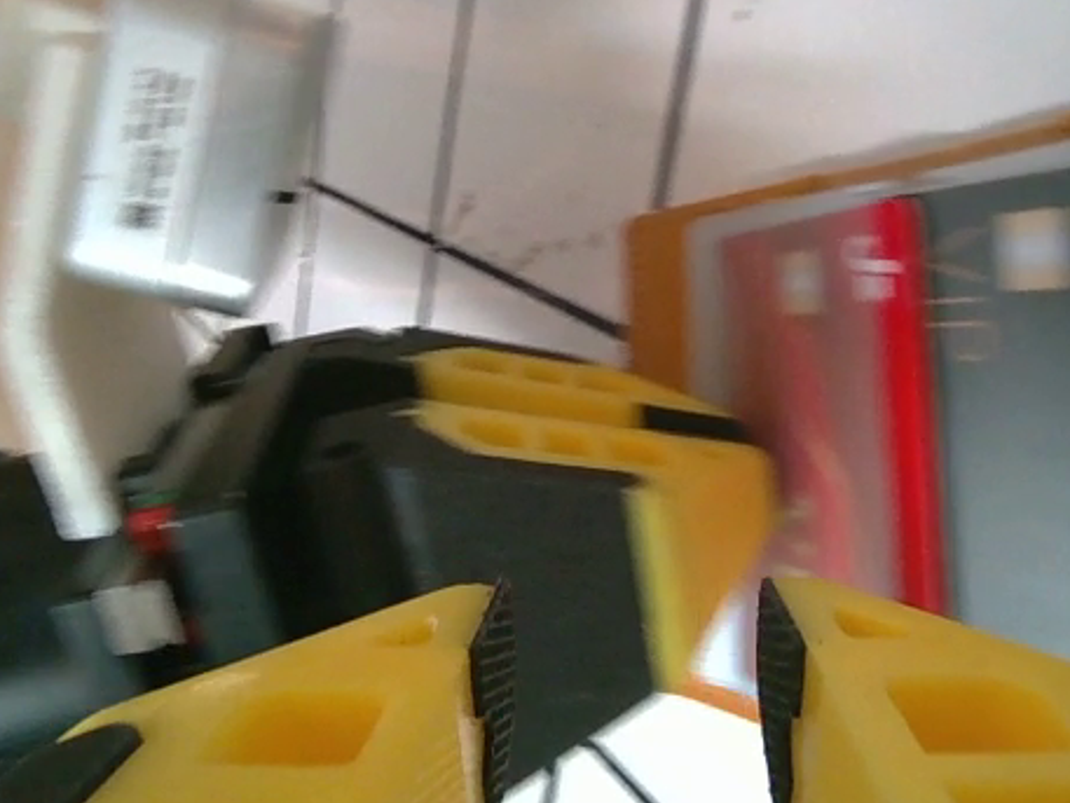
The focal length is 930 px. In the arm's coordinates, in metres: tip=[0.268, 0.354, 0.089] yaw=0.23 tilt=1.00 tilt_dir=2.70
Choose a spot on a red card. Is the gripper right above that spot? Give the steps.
Red card: at (874, 396)
Where the gripper would land: (991, 542)
Error right in the image ≈ -0.019 m
Error up in the image ≈ 0.022 m
Image right, in the arm's axes = (cos(yaw), sin(yaw)) = (cos(0.23), sin(0.23)) = (0.974, 0.228)
Image up, in the arm's axes = (-sin(yaw), cos(yaw)) = (-0.228, 0.974)
Move = error right × image right + error up × image up = -0.019 × (0.974, 0.228) + 0.022 × (-0.228, 0.974) = (-0.024, 0.017) m
Goal = tip + move = (0.268, 0.354) + (-0.024, 0.017) = (0.244, 0.371) m
Distance to move = √((-0.024)² + 0.017²) = 0.029 m
Lined up (within 0.02 m)? 0.029 ≥ 0.02, so no
